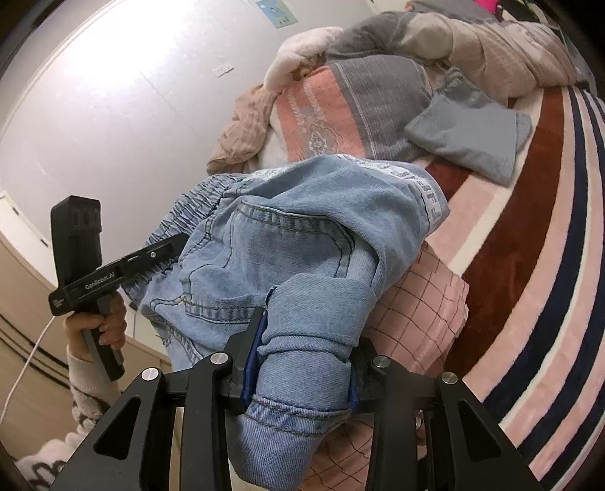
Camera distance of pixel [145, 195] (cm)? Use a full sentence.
From the lens, pixel [145, 195] is about 160.3 cm away.
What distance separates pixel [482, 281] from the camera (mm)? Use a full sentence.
The range from the camera to pixel [482, 281] is 189 mm.
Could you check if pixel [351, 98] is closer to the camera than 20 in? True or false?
true
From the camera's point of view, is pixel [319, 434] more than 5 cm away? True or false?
true
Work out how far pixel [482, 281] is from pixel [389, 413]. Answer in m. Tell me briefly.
Straight-line distance, pixel [482, 281] to pixel [389, 413]: 0.221 m.
